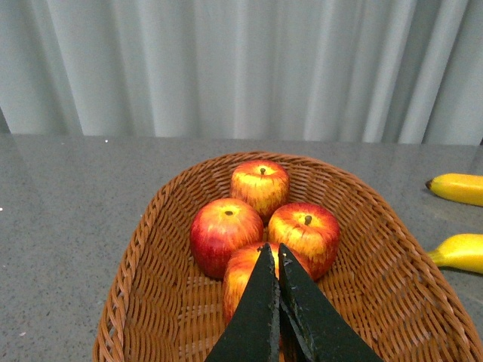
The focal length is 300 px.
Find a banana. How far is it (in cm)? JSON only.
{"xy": [460, 188], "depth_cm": 40.6}
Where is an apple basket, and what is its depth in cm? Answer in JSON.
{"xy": [163, 314], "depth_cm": 23.3}
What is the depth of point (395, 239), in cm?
26.3
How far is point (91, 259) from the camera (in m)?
0.32
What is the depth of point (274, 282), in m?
0.08
